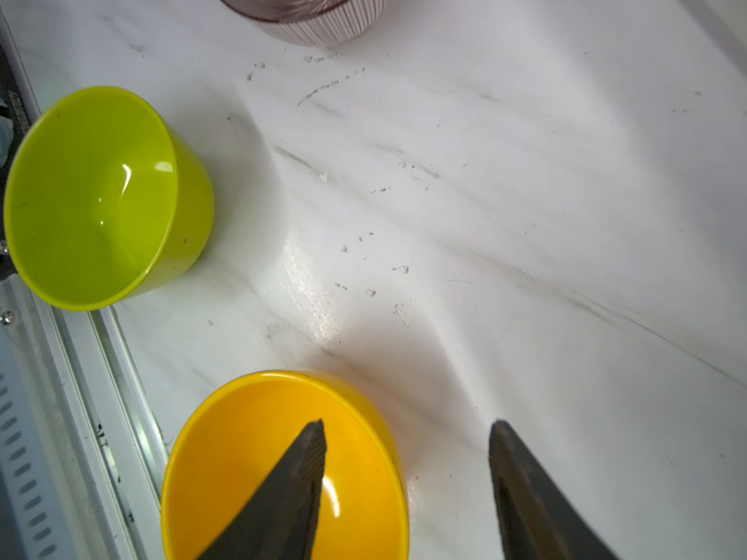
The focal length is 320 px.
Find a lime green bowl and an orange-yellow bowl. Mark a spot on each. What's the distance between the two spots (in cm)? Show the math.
Lime green bowl: pixel (108, 195), depth ≈ 21.8 cm
Orange-yellow bowl: pixel (246, 424), depth ≈ 17.1 cm
Gap in the image plane ≈ 16.8 cm
Depth gap = 21.8 - 17.1 = 4.7 cm
Straight-line distance = √(gap in the image plane² + depth gap²) = √(16.8² + 4.7²) = 17.4 cm
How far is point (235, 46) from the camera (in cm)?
22.3
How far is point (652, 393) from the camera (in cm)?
16.4
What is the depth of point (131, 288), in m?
0.164
